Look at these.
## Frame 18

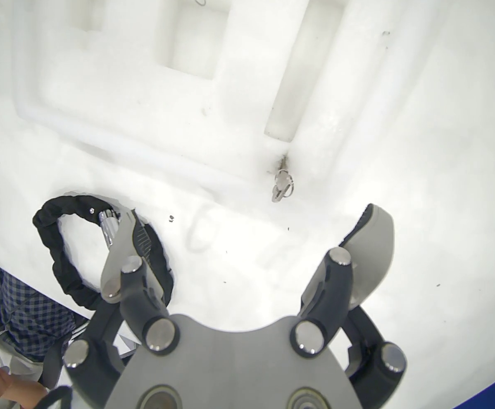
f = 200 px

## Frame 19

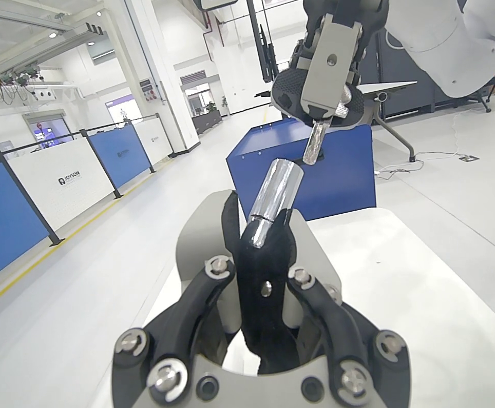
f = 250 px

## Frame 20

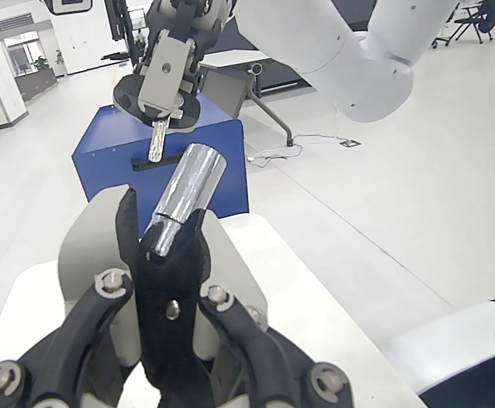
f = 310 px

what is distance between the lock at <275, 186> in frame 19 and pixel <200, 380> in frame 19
9 cm
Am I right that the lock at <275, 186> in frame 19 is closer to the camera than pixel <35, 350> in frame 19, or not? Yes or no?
yes
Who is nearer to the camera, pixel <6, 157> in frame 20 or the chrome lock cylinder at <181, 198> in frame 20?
the chrome lock cylinder at <181, 198> in frame 20
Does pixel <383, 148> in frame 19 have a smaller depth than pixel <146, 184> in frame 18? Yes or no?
no
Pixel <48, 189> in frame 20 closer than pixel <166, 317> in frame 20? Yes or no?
no
